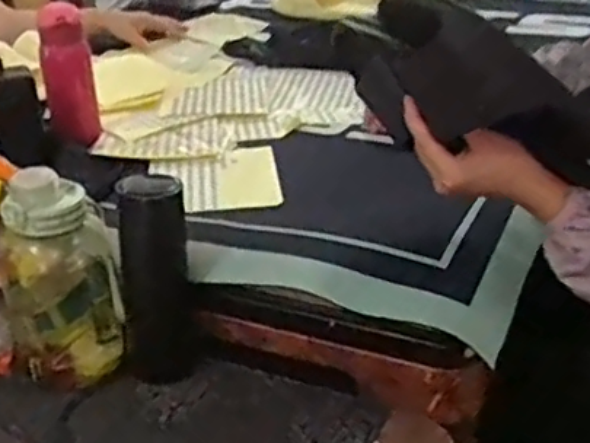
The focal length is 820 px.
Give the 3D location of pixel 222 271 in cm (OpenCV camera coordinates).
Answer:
(-7.2, 5.0, 81.1)

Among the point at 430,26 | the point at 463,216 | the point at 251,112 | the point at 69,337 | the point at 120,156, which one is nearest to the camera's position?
the point at 430,26

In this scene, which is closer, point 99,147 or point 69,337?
point 69,337

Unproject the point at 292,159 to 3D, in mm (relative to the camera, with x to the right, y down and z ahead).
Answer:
(-4, -79, 1050)

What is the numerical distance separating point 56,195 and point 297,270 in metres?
0.239

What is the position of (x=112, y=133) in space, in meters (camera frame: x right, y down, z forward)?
(-0.251, -0.121, 1.122)

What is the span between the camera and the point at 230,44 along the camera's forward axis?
1456mm

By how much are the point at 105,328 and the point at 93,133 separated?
38.8 centimetres

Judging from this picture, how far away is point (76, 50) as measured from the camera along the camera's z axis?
1056 millimetres

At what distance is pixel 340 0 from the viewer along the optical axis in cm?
160.6

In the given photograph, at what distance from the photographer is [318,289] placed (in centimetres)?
76.3

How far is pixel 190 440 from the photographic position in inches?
29.22

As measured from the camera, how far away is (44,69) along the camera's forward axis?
107.4cm

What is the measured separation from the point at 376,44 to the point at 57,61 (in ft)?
1.634

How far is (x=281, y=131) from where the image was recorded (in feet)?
3.684

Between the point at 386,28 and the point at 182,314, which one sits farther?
the point at 182,314

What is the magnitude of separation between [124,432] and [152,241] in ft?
0.592

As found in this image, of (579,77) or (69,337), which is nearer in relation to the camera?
(69,337)

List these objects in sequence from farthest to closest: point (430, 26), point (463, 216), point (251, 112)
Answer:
point (251, 112) → point (463, 216) → point (430, 26)

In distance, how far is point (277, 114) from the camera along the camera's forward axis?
117.9 centimetres

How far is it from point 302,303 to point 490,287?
0.575ft

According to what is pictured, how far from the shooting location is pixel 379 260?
0.792 metres

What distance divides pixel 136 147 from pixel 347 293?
43.4 cm
